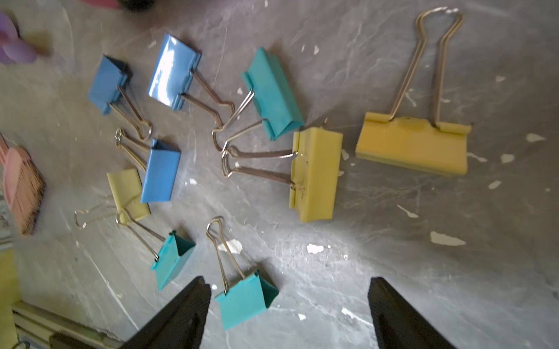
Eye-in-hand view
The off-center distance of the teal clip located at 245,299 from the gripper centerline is 3.2 cm to the left.
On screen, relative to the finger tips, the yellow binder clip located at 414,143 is higher.
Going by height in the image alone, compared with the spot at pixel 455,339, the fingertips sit higher.
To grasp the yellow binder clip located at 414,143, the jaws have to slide right.
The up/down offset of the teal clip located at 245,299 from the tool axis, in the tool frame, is 6.3 cm down.
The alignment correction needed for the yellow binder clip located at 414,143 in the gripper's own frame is 6.8 cm to the right and 5.5 cm up.
